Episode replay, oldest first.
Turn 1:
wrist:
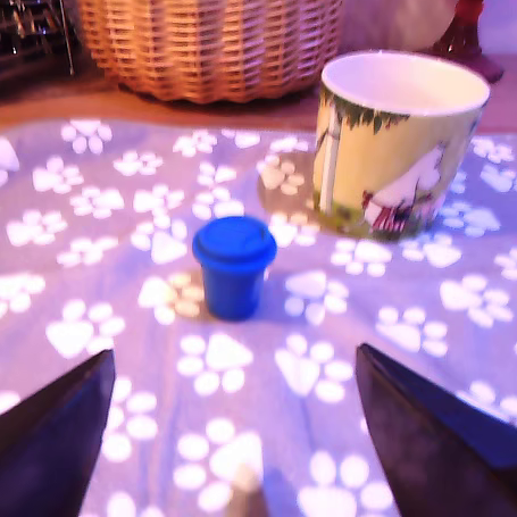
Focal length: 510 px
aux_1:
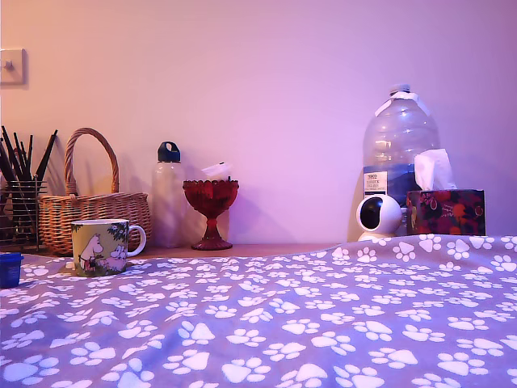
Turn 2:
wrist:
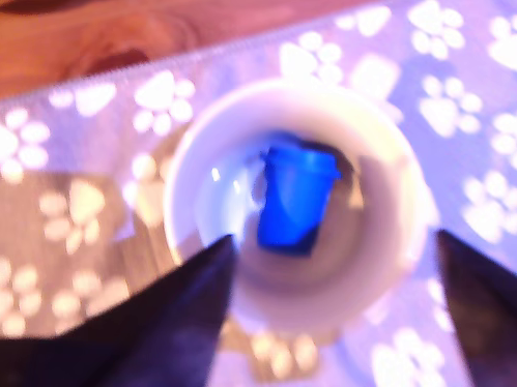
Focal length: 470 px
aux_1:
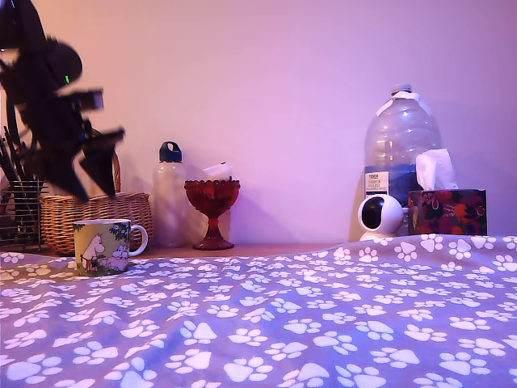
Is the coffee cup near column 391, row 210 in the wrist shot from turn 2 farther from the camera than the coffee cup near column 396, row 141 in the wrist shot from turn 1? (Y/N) N
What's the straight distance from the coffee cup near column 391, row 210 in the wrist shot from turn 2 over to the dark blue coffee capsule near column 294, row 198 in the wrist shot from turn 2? 4.6 cm
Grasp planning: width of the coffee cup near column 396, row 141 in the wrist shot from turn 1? 7.1 cm
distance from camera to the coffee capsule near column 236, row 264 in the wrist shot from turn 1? 20.8 cm
